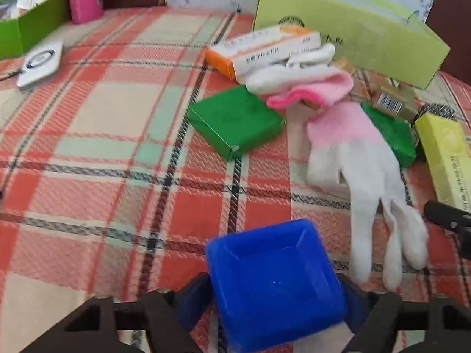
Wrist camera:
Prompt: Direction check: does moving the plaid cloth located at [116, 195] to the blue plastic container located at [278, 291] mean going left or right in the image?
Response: Right

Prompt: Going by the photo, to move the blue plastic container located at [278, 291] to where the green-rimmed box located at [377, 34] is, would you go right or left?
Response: Right

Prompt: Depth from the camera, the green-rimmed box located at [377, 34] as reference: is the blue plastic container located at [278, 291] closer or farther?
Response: Closer

